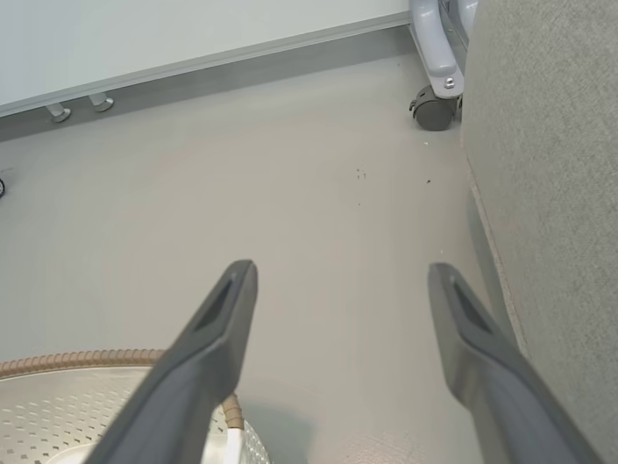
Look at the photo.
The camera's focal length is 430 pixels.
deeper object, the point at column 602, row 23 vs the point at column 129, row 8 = point at column 129, row 8
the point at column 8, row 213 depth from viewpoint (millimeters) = 702
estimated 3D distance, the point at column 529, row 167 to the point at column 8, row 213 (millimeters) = 768
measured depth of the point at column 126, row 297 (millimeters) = 545
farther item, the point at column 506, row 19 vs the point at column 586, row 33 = point at column 506, row 19
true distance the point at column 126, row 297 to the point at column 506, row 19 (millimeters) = 500
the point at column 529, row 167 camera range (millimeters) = 236
